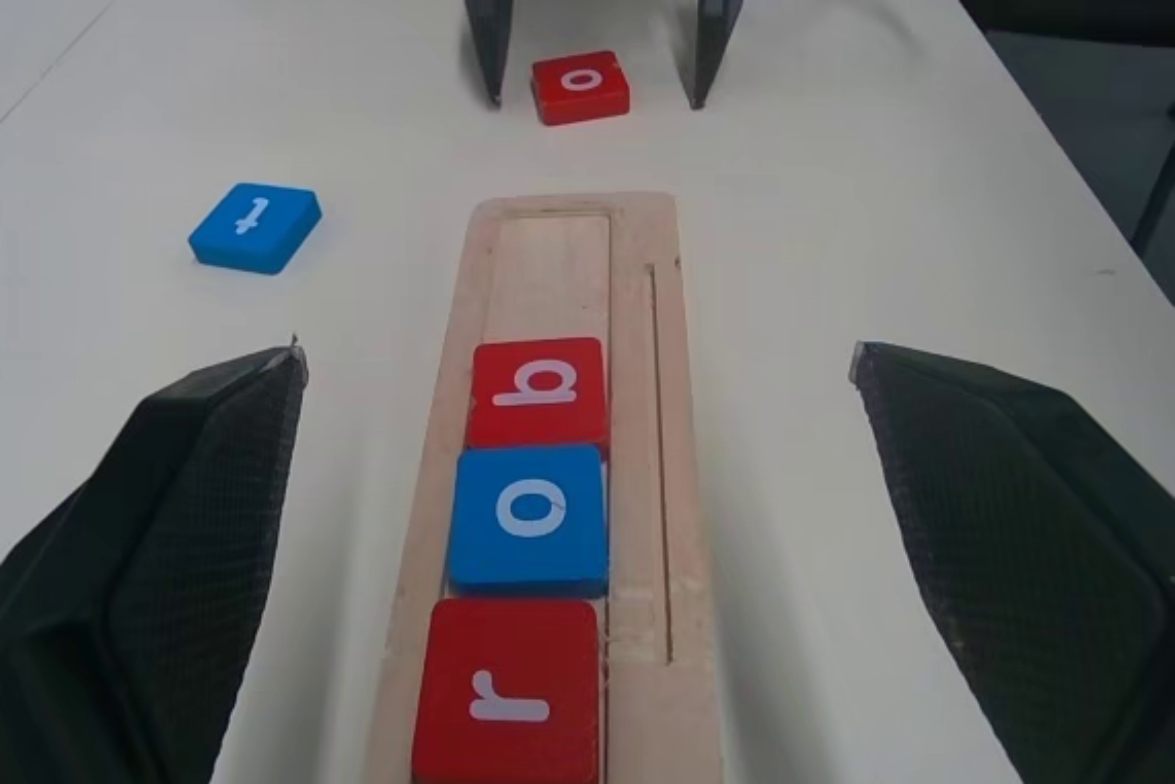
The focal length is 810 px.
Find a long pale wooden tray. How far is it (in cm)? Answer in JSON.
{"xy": [554, 266], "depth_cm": 18.6}
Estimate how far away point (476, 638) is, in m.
0.120
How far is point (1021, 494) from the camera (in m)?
0.071
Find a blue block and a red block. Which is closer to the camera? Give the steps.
Blue block: at (527, 538), depth ≈ 13.4 cm
Red block: at (509, 688), depth ≈ 11.4 cm
Compare the depths: 11.4 < 13.4
Closer: red block
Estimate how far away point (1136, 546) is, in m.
0.060
